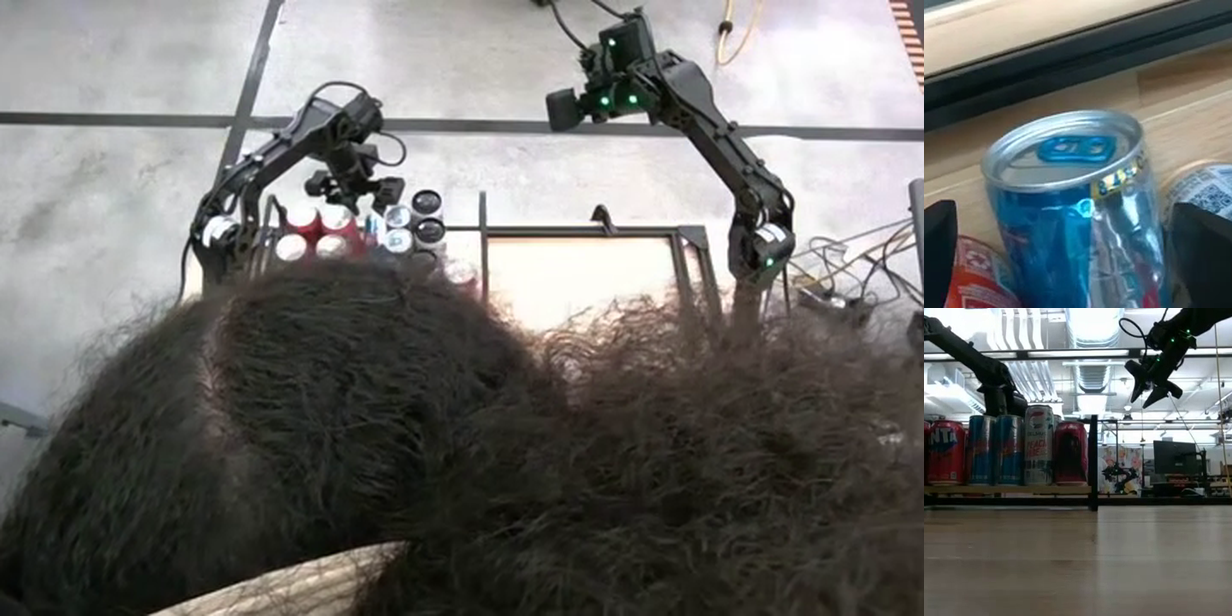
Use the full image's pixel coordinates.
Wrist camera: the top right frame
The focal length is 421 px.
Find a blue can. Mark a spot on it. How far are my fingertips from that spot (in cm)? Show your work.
Where the fingertips would meet: pixel (1066, 219), depth ≈ 11.0 cm
Blue can: pixel (1082, 247), depth ≈ 12.0 cm
Forward = object depth - fingertip depth = 12.0 - 11.0 = 1.0 cm
Right of the fingertips ≈ 0.6 cm
Down from the fingertips ≈ 1.0 cm
Total distance = sqrt(forward^2 + right^2 + down^2) = sqrt(1.0^2 + 0.6^2 + 1.0^2) = 1.5 cm
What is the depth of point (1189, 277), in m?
0.096
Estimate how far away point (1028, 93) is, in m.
0.175
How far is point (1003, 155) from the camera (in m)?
0.134
